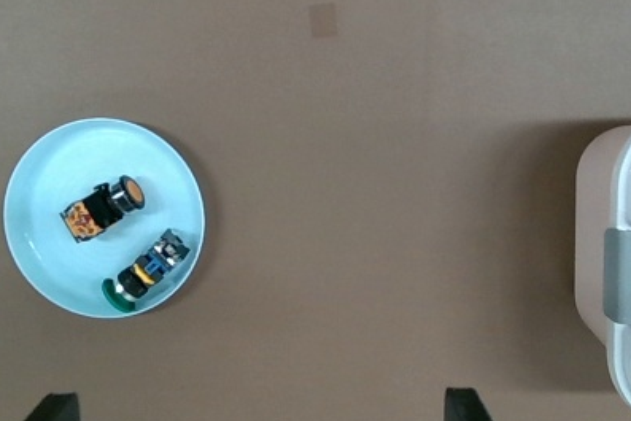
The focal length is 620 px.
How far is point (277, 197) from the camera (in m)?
0.57
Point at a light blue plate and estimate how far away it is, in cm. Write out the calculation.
Location: (86, 153)
Edges: (32, 146), (175, 289)
Span in the image = √((175 − 32)² + (289 − 146)²) = 202 px
True span ≈ 18.3 cm
Distance = focal length × true span / span in the image = 620 × 18.3 / 202 = 56.2 cm
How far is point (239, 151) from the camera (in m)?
0.56
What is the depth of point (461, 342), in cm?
57.5
